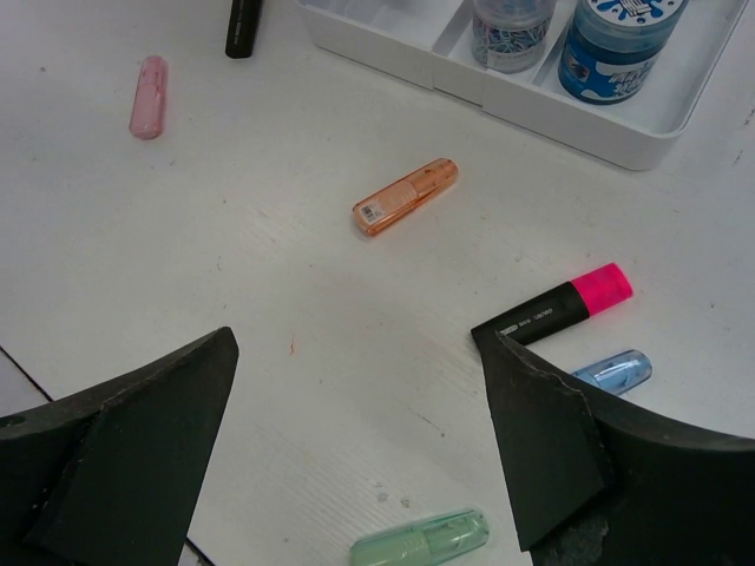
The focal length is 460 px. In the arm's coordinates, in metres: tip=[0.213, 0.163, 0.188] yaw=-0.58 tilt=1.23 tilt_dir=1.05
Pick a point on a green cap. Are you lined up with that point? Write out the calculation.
Green cap: at (433, 541)
Spot straight below the gripper: (409, 399)
Error right in the image ≈ 0.015 m
Error up in the image ≈ -0.085 m
Image right, in the arm's axes = (cos(yaw), sin(yaw)) = (cos(-0.58), sin(-0.58)) = (0.836, -0.548)
Image up, in the arm's axes = (-sin(yaw), cos(yaw)) = (0.548, 0.836)
Move = error right × image right + error up × image up = 0.015 × (0.836, -0.548) + (-0.085) × (0.548, 0.836) = (-0.034, -0.079) m
New position = tip + move = (0.213, 0.163) + (-0.034, -0.079) = (0.179, 0.084) m
Distance to move = √((-0.034)² + (-0.079)²) = 0.086 m
Lined up (within 0.02 m)? 0.086 ≥ 0.02, so no
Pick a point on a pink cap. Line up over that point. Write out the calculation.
Pink cap: at (602, 288)
Spot straight below the gripper: (409, 399)
Error right in the image ≈ 0.126 m
Error up in the image ≈ 0.066 m
Image right, in the arm's axes = (cos(yaw), sin(yaw)) = (cos(-0.58), sin(-0.58)) = (0.836, -0.548)
Image up, in the arm's axes = (-sin(yaw), cos(yaw)) = (0.548, 0.836)
Move = error right × image right + error up × image up = 0.126 × (0.836, -0.548) + 0.066 × (0.548, 0.836) = (0.142, -0.014) m
New position = tip + move = (0.213, 0.163) + (0.142, -0.014) = (0.355, 0.149) m
Distance to move = √(0.142² + (-0.014)²) = 0.143 m
Lined up before moving (within 0.02 m)? 0.143 ≥ 0.02, so no
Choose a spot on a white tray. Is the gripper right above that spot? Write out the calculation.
White tray: at (444, 65)
Spot straight below the gripper: (409, 399)
Error right in the image ≈ 0.032 m
Error up in the image ≈ 0.239 m
Image right, in the arm's axes = (cos(yaw), sin(yaw)) = (cos(-0.58), sin(-0.58)) = (0.836, -0.548)
Image up, in the arm's axes = (-sin(yaw), cos(yaw)) = (0.548, 0.836)
Move = error right × image right + error up × image up = 0.032 × (0.836, -0.548) + 0.239 × (0.548, 0.836) = (0.158, 0.182) m
New position = tip + move = (0.213, 0.163) + (0.158, 0.182) = (0.371, 0.345) m
Distance to move = √(0.158² + 0.182²) = 0.241 m
Lined up (within 0.02 m)? 0.241 ≥ 0.02, so no
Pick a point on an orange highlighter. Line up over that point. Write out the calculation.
Orange highlighter: at (394, 201)
Spot straight below the gripper: (409, 399)
Error right in the image ≈ -0.008 m
Error up in the image ≈ 0.140 m
Image right, in the arm's axes = (cos(yaw), sin(yaw)) = (cos(-0.58), sin(-0.58)) = (0.836, -0.548)
Image up, in the arm's axes = (-sin(yaw), cos(yaw)) = (0.548, 0.836)
Move = error right × image right + error up × image up = -0.008 × (0.836, -0.548) + 0.140 × (0.548, 0.836) = (0.070, 0.121) m
New position = tip + move = (0.213, 0.163) + (0.070, 0.121) = (0.283, 0.284) m
Distance to move = √(0.070² + 0.121²) = 0.140 m
Lined up before moving (within 0.02 m)? 0.140 ≥ 0.02, so no
